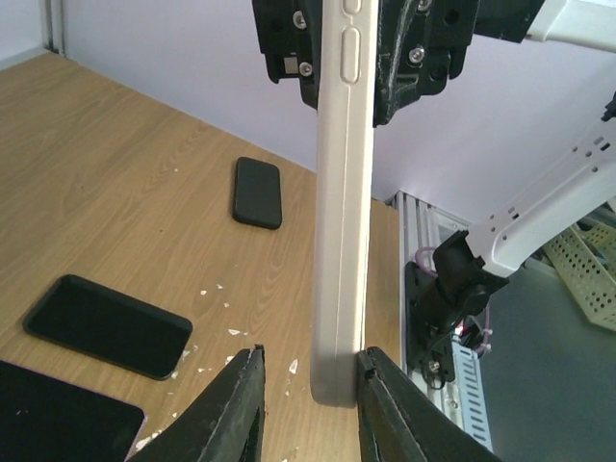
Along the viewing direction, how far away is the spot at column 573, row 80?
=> 609 millimetres
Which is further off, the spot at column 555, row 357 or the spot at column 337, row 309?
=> the spot at column 555, row 357
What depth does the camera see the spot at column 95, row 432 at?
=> 313 millimetres
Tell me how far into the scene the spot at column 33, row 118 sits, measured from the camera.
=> 536 millimetres
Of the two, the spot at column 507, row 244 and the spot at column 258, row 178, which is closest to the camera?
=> the spot at column 507, row 244
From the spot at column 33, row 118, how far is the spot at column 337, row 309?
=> 629 millimetres
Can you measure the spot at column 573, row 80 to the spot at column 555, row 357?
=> 459 millimetres
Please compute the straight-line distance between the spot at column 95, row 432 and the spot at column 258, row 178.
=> 416 millimetres
